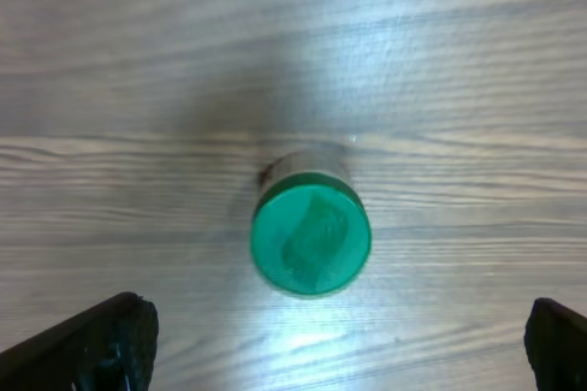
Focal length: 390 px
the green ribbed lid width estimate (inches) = 2.5
